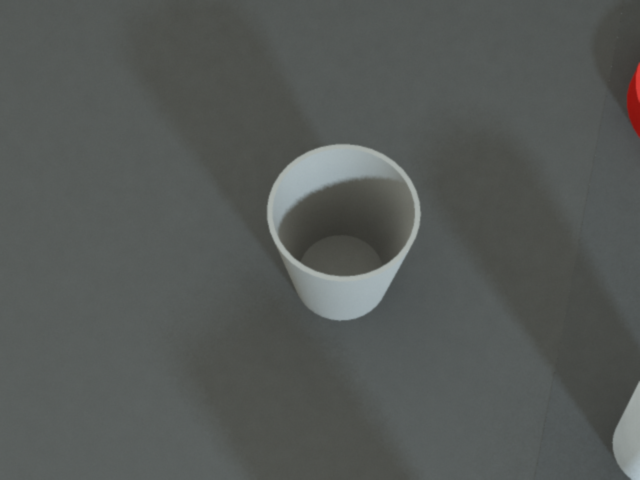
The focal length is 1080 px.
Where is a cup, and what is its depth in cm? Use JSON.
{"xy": [343, 227], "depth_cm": 70.9}
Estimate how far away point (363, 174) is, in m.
0.66
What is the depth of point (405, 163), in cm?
74.4
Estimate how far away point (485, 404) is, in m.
0.67
